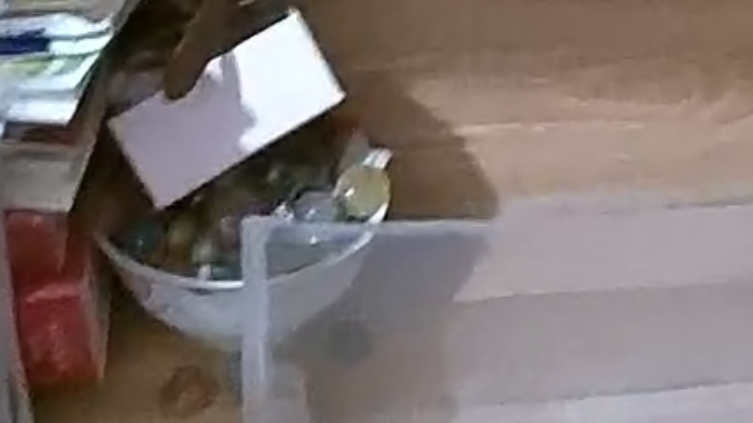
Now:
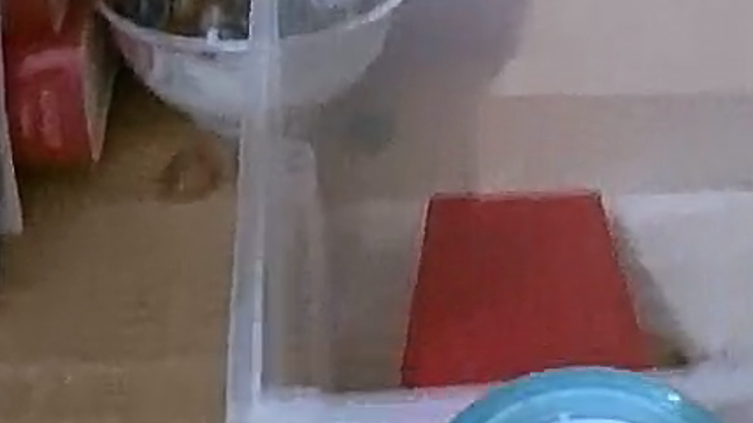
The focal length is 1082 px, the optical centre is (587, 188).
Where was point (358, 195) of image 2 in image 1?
[346, 412]
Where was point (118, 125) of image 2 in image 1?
[119, 340]
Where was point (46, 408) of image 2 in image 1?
out of view
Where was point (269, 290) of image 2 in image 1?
out of view
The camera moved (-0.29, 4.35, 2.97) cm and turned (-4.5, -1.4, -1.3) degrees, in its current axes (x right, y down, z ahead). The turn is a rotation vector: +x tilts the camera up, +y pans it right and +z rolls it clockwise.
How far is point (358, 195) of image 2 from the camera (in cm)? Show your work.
Same point in image 1: (346, 412)
Lens distortion: too large to triangulate
Estimated depth ≈ 33.4 cm
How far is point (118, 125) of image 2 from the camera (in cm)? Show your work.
Same point in image 1: (119, 340)
Lens distortion: too large to triangulate
Estimated depth ≈ 34.8 cm
